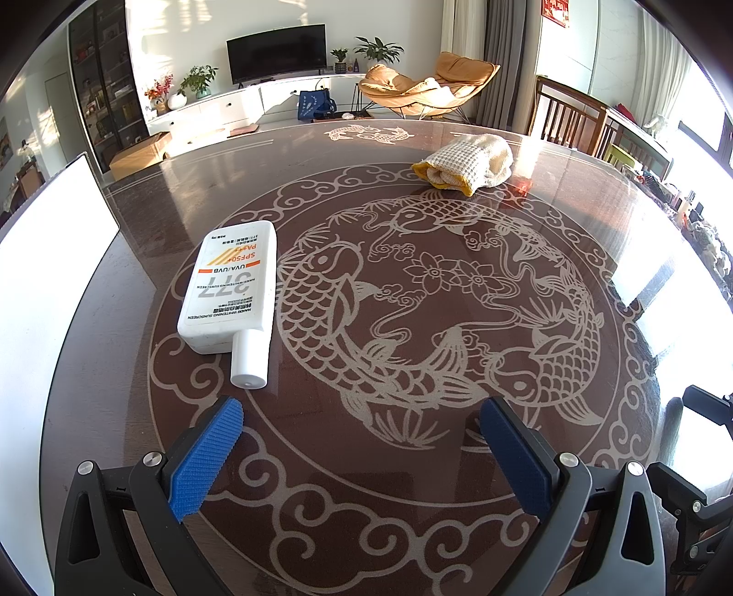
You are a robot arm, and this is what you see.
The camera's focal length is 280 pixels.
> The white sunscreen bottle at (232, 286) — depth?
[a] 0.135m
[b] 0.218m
a
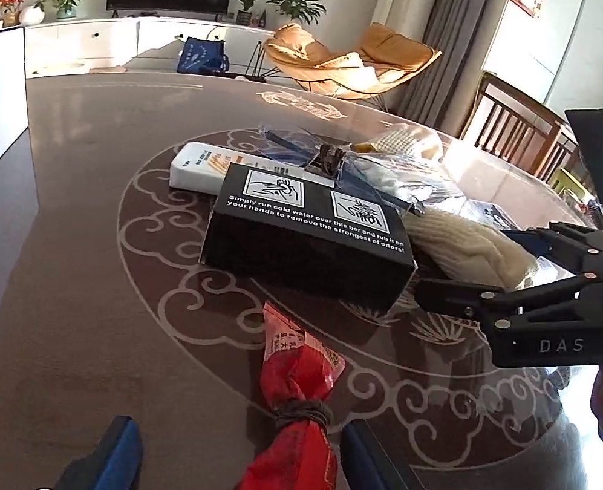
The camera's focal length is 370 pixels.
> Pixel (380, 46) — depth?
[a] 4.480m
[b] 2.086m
b
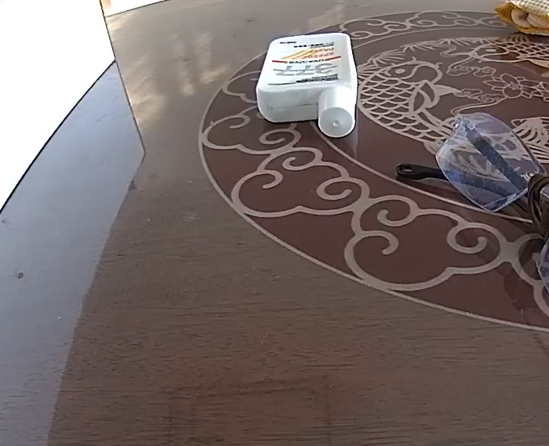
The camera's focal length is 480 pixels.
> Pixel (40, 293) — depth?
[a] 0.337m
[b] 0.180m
b
